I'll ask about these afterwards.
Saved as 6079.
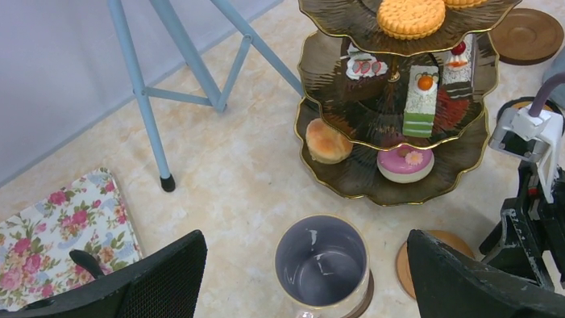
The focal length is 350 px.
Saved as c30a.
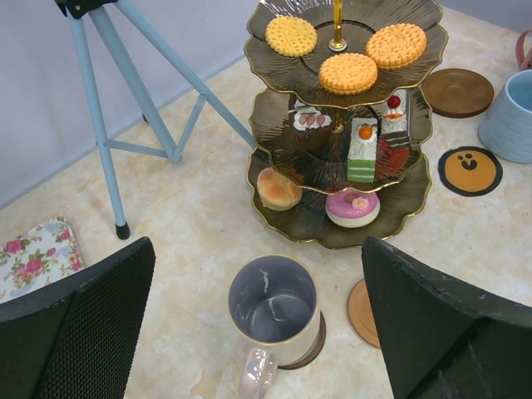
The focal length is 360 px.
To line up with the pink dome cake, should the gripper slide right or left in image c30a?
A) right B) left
A
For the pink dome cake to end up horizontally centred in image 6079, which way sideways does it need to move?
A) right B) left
B
